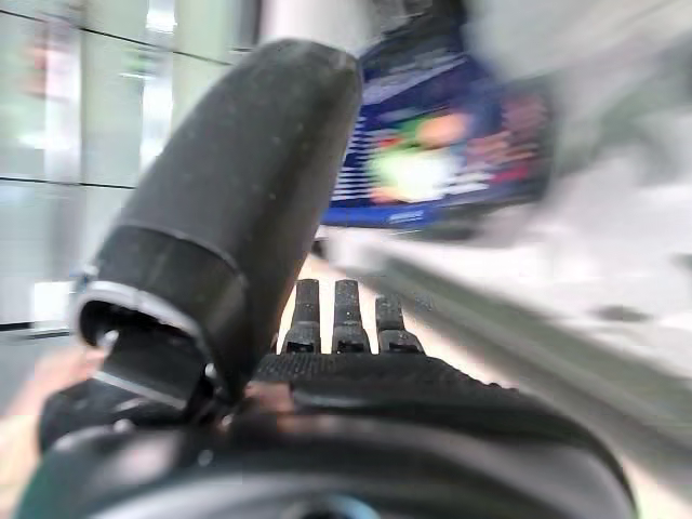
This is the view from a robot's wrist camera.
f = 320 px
What's the distance from my viewpoint to the spot at pixel [171, 342]?
Answer:
54 mm
